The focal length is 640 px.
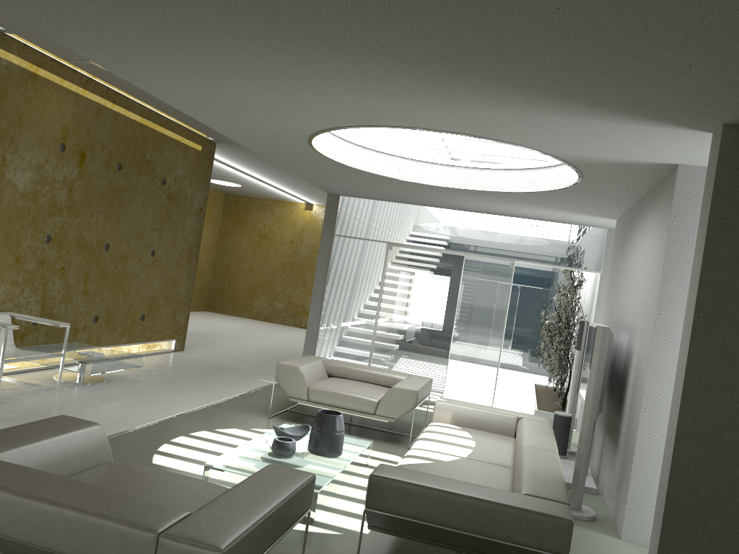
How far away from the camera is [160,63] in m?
4.06

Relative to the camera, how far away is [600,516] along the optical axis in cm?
500

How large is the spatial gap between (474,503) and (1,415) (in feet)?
13.3

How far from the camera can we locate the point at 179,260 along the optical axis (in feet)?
31.2

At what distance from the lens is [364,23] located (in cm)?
291

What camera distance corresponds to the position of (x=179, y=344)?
32.4 ft

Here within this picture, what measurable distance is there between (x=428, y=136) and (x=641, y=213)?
82.0 inches

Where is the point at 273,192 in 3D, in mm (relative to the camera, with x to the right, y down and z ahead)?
(-2383, -2079, 15828)

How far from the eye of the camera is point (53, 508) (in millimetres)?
2309

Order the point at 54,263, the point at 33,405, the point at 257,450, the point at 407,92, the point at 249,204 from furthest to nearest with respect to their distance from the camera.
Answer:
1. the point at 249,204
2. the point at 54,263
3. the point at 33,405
4. the point at 257,450
5. the point at 407,92

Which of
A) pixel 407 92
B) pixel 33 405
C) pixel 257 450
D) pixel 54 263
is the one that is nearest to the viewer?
pixel 407 92

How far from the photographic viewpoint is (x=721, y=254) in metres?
3.51

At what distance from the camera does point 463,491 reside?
3.19 m

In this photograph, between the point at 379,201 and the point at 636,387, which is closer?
the point at 636,387

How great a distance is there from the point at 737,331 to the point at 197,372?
21.5ft

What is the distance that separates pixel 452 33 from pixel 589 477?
14.9 ft

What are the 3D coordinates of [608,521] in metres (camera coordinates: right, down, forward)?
(1.83, 1.87, 4.89)

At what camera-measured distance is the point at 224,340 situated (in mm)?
12065

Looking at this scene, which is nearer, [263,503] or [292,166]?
[263,503]

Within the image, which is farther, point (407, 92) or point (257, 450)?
point (257, 450)

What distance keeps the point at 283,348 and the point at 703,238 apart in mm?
9398

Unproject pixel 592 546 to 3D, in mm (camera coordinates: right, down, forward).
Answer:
(1508, 1820, 4322)

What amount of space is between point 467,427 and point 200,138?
246 inches
